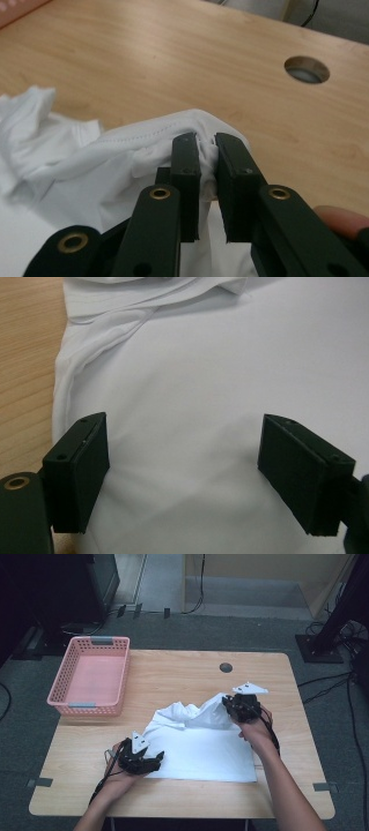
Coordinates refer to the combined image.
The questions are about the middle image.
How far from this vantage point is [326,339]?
151 millimetres

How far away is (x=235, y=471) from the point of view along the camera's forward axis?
0.094 meters

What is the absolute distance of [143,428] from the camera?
0.325 feet

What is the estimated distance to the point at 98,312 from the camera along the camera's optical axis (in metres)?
0.147

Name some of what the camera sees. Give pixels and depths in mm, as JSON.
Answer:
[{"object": "white cloth", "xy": [240, 363], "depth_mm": 129}]

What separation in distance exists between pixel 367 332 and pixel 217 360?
3.96 inches

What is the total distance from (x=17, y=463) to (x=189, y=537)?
77 millimetres

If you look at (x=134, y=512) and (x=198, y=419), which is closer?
(x=134, y=512)

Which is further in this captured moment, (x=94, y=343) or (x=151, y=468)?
(x=94, y=343)

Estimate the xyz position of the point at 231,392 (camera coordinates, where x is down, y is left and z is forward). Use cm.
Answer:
(-1.0, -2.1, 11.5)

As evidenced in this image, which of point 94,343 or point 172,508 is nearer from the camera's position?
point 172,508

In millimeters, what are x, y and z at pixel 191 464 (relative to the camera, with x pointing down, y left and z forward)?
(18, -3, 94)

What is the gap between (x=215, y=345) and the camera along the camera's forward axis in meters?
0.137

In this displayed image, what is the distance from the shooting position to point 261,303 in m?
0.168

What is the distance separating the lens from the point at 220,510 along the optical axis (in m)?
0.086

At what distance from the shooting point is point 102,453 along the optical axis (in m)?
0.083

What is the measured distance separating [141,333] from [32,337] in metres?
0.064
